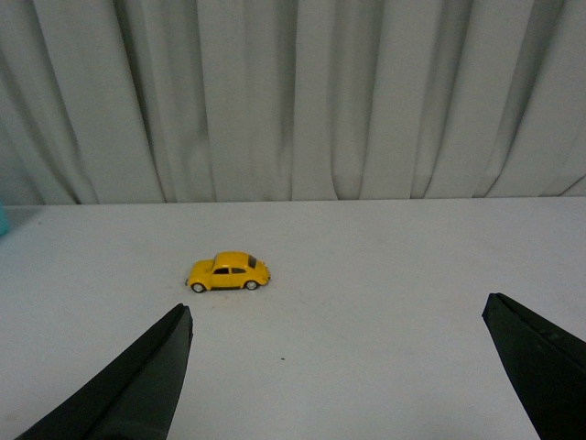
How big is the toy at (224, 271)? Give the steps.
Actual size ≈ 9.4 cm
Opposite edges: (191, 273), (268, 269)
Size in pixels = √((268 - 191)² + (273 - 269)²) = 77 px
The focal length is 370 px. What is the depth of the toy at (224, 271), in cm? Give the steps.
Distance = focal length × actual size / size in pixels = 370 × 9.4 / 77 = 45.2 cm
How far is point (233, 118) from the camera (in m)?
0.565
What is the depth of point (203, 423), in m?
0.335
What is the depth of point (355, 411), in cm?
34.6
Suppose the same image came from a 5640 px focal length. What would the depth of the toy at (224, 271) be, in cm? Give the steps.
Distance = focal length × actual size / size in pixels = 5640 × 9.4 / 77 = 688.5 cm
